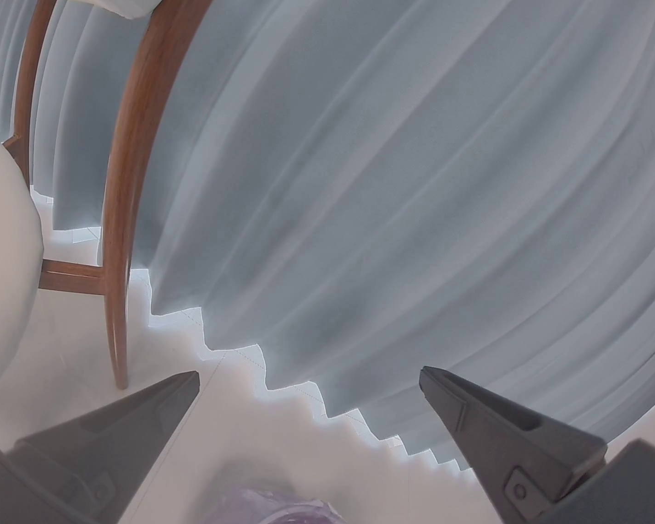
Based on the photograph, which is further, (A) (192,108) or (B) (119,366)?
(A) (192,108)

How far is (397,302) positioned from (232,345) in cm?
43.5

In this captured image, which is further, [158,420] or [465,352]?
[465,352]

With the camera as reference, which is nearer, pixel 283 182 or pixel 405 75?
pixel 405 75

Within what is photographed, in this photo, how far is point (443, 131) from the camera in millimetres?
305

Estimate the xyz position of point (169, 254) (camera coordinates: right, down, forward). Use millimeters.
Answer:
(-318, -14, 418)

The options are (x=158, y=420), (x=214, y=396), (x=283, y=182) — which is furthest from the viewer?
(x=214, y=396)

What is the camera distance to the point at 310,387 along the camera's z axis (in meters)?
0.71

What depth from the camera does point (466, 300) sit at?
469mm

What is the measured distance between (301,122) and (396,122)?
15.7 centimetres

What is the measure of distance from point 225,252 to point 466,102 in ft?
1.70

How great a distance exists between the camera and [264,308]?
0.49 meters

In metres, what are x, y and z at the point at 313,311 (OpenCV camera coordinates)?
(-0.031, 0.114, 0.541)

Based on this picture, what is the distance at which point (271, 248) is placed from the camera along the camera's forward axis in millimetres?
401

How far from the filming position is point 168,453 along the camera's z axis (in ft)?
1.14

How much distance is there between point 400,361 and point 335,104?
55.8 centimetres

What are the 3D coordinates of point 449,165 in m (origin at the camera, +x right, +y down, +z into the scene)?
(0.206, -0.159, 0.361)

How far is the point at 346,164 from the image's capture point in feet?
1.00

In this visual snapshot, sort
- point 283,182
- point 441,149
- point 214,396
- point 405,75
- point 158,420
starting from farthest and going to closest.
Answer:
point 214,396 → point 283,182 → point 441,149 → point 405,75 → point 158,420

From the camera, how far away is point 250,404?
555 millimetres

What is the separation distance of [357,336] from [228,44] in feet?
1.86

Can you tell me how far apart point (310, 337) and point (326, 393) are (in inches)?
11.01

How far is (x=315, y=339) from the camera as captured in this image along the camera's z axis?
0.51 metres
